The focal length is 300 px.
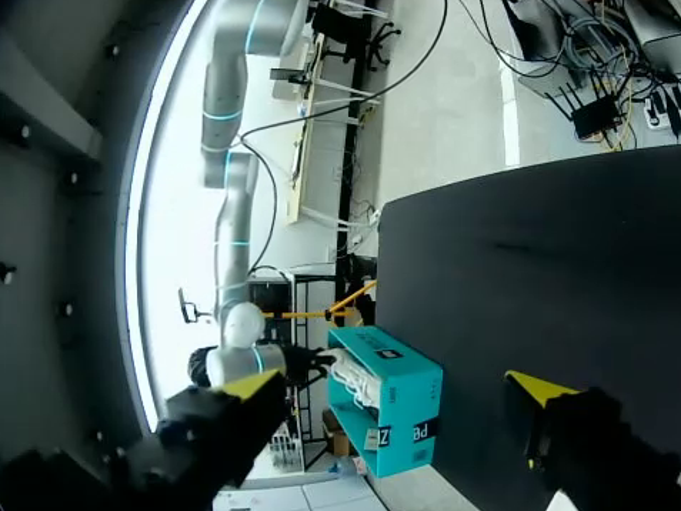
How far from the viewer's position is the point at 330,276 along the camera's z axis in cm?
336.8

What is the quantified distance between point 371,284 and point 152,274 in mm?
2376

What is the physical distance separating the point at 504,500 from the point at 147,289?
11.367 feet

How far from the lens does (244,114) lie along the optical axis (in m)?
3.161

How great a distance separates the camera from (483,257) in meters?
0.515

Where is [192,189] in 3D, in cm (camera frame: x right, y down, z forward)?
(-163.7, -72.4, 294.2)

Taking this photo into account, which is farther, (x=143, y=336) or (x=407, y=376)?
(x=143, y=336)

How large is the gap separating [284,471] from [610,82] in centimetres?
421.5

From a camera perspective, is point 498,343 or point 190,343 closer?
point 498,343

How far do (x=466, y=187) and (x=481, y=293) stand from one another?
220 mm

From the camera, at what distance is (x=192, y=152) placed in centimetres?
290.9

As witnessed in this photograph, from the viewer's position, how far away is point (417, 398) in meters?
0.586

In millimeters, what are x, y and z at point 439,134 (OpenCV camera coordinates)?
(668, -867, 1927)

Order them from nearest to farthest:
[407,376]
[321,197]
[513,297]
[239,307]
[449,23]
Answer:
[513,297] → [407,376] → [239,307] → [449,23] → [321,197]

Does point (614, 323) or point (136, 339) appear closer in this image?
point (614, 323)

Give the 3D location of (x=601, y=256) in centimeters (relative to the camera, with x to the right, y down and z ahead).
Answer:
(33.6, -0.4, 28.2)

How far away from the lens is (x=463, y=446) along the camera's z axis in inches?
20.08

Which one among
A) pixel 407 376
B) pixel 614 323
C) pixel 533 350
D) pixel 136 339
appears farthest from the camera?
pixel 136 339

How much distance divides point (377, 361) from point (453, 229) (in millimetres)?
345

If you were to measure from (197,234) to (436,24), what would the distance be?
306.0cm

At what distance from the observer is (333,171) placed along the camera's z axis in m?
3.545

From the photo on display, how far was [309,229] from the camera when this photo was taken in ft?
11.207

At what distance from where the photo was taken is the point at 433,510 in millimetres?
1649
